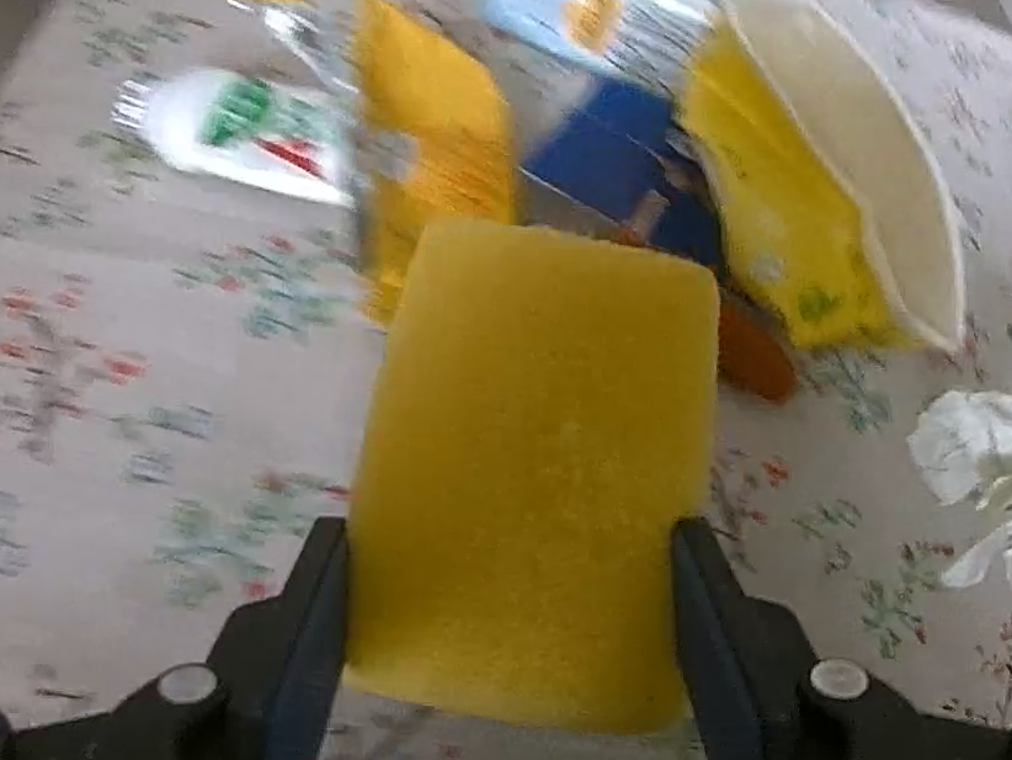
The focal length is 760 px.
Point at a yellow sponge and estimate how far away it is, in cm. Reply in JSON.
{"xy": [536, 463], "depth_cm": 11.6}
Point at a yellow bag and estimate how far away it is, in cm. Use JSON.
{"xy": [788, 192], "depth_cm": 23.2}
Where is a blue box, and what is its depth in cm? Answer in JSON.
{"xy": [616, 155], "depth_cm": 26.1}
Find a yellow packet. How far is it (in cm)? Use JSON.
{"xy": [431, 118], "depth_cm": 23.0}
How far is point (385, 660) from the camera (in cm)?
10.5
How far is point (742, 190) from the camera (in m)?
0.226
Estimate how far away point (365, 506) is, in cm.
11.2
